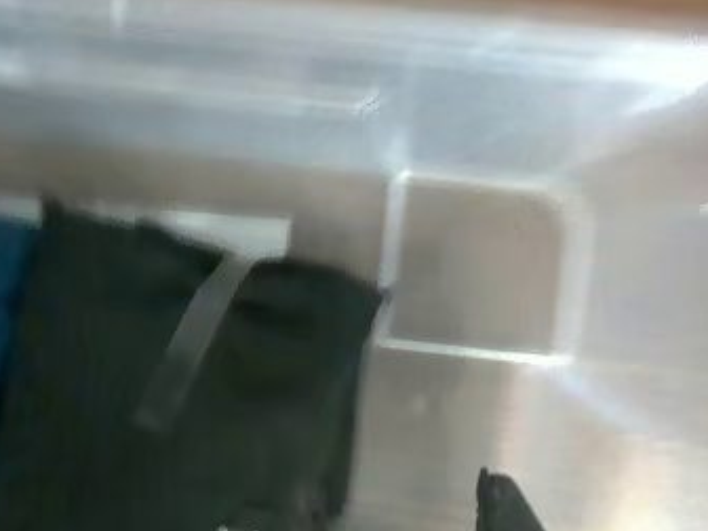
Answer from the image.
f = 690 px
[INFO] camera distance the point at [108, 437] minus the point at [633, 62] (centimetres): -5.0
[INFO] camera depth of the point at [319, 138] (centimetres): 26.7
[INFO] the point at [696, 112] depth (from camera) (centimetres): 26.8
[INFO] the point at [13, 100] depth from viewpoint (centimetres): 26.1
